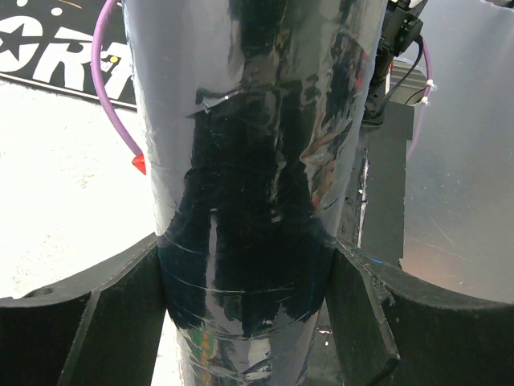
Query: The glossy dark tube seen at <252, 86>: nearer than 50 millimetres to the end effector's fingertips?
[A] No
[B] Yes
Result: [A] No
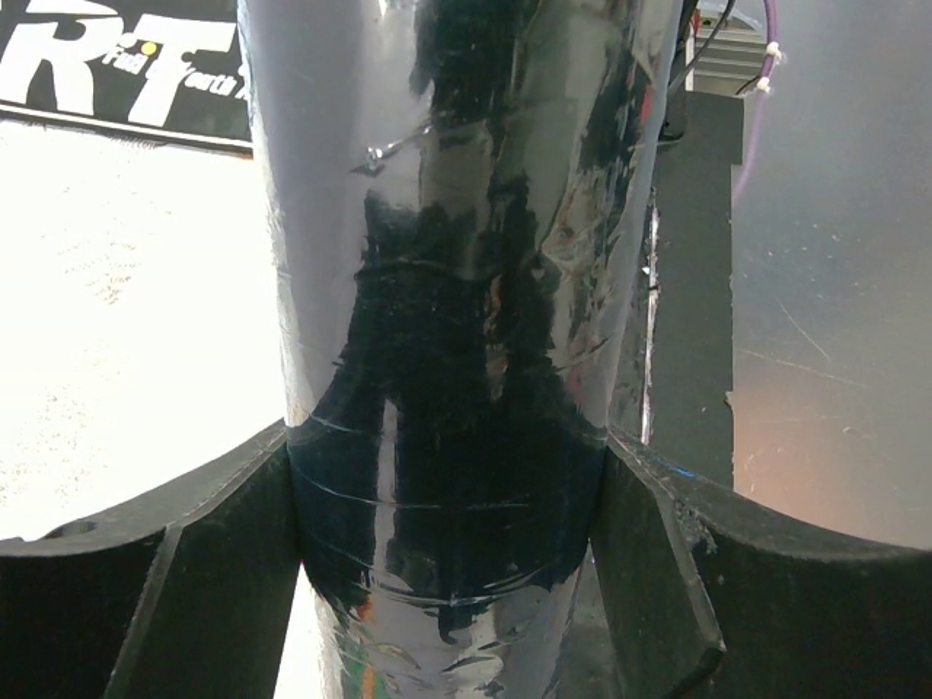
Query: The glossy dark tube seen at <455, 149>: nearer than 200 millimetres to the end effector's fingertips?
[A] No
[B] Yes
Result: [B] Yes
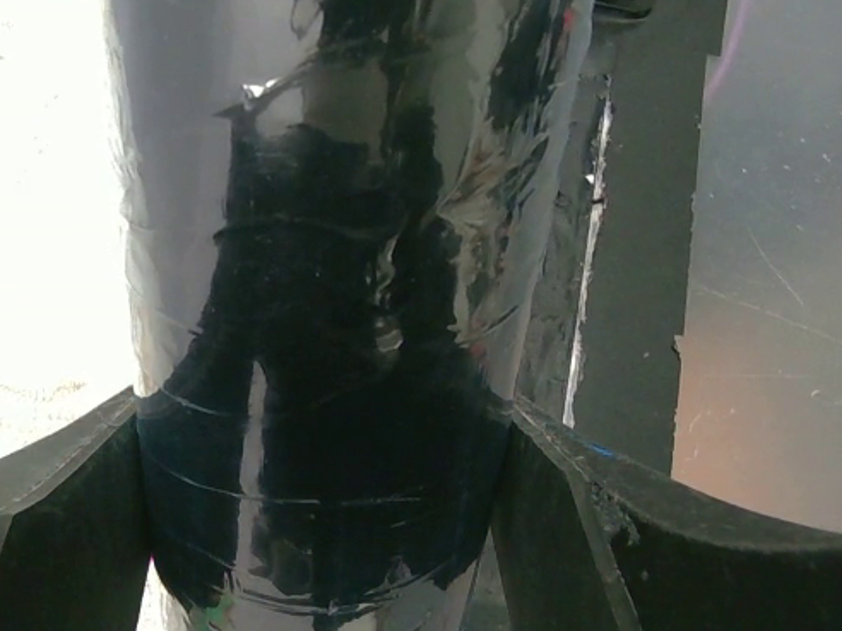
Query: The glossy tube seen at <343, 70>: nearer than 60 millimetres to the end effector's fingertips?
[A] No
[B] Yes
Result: [A] No
